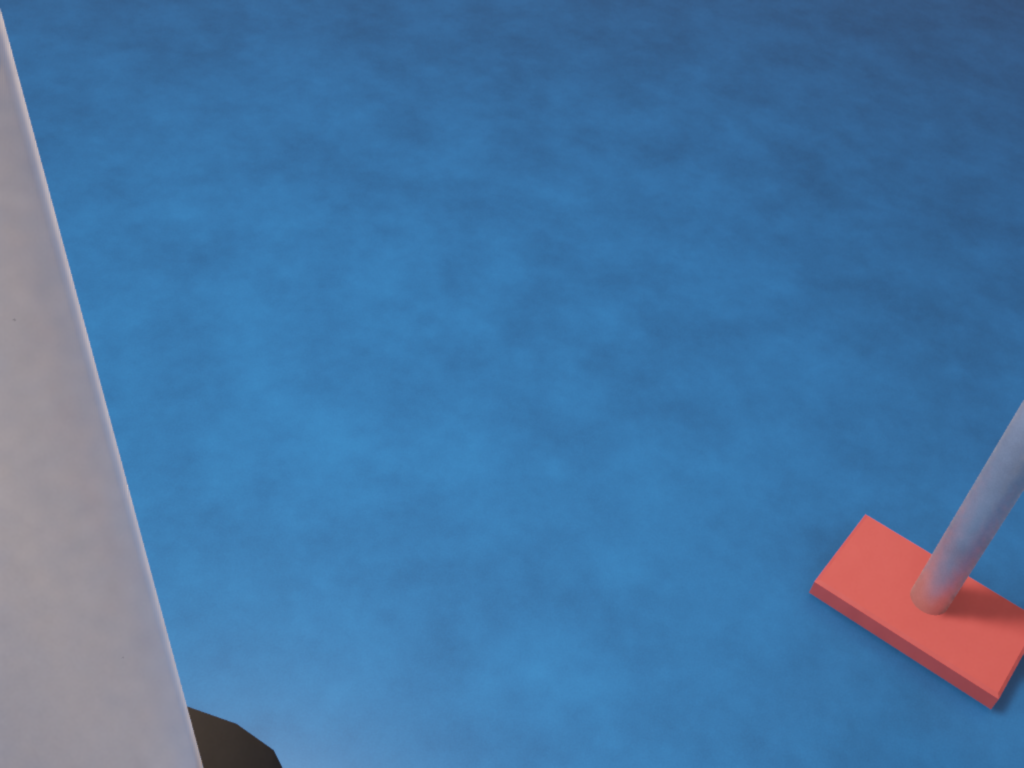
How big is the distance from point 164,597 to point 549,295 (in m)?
0.37

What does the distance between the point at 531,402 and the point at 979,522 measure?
0.30 meters

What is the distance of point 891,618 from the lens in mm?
699

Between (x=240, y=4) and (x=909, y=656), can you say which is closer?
(x=909, y=656)

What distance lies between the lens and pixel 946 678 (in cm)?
68.7

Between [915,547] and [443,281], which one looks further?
[443,281]

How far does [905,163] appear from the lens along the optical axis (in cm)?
108.8

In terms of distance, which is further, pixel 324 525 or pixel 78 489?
pixel 324 525

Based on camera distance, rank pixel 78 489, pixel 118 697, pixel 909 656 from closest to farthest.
1. pixel 78 489
2. pixel 118 697
3. pixel 909 656

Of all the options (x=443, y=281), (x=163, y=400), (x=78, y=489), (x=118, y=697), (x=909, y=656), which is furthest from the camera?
(x=443, y=281)

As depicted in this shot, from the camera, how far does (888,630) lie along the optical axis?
2.284 ft

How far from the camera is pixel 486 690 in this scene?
65.1cm

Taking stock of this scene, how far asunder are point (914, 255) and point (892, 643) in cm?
40.2

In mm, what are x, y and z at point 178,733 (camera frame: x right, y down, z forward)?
(-99, 104, 354)

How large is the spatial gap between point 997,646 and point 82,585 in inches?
22.68

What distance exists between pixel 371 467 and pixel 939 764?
1.221ft

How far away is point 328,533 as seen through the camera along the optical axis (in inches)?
28.10

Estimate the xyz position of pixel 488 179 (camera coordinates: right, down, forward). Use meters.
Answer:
(-0.020, -0.170, 0.993)

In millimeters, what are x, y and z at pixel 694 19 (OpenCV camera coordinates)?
(190, -379, 1241)

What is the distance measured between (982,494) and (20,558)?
523 mm

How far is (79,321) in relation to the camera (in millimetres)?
258

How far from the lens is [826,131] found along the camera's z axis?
1.11 m

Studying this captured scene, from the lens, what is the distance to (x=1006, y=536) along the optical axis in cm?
77.6
